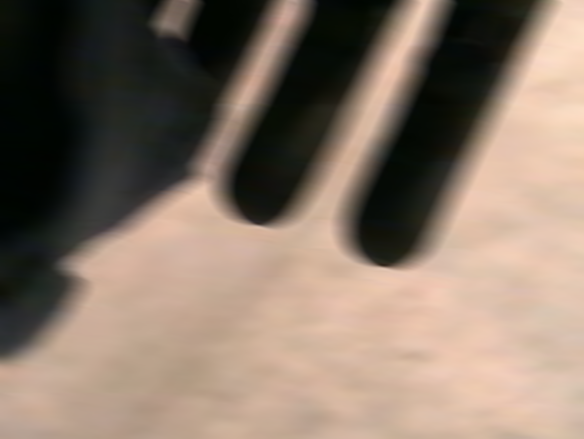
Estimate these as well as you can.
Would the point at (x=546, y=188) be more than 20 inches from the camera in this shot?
yep

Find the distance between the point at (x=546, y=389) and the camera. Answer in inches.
26.6 inches

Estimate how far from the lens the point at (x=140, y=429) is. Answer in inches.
26.5 inches

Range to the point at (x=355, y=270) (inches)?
28.6 inches

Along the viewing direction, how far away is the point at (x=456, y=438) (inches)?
26.1 inches

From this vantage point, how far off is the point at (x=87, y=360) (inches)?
27.6 inches

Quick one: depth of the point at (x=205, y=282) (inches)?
28.6 inches

